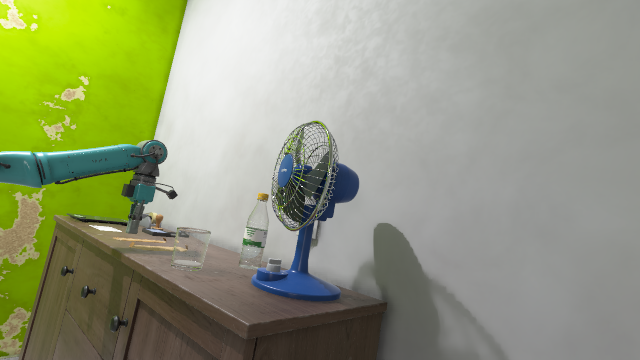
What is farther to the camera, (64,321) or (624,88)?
(64,321)

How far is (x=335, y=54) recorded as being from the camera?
42.96 inches

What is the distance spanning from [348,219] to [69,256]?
1051 millimetres

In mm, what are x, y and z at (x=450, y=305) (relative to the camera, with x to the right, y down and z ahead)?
(284, 273, 695)

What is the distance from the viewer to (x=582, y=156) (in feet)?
1.974

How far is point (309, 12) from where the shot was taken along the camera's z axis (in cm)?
123.3

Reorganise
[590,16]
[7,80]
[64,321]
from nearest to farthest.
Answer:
[590,16] → [64,321] → [7,80]

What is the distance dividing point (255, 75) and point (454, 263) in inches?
43.20

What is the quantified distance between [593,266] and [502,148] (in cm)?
27.1

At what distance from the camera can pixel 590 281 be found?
1.831 feet

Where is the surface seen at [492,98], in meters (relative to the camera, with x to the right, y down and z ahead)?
(0.394, -0.186, 0.729)

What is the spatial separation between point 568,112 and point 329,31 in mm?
788

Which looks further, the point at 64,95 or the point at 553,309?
the point at 64,95

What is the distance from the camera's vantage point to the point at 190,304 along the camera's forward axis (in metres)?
0.568

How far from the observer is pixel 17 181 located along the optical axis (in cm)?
73.4

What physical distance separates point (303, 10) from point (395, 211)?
0.907 metres

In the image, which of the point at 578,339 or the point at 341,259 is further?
the point at 341,259

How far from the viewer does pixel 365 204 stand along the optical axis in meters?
0.888

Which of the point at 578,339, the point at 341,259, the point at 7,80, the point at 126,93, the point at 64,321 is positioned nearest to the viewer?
the point at 578,339

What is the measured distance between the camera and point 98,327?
0.842 metres

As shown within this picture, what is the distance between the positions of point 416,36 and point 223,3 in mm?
1291

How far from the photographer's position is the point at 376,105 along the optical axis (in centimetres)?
93.5

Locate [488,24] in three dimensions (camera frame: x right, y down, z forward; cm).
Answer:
(40.7, -37.6, 77.1)
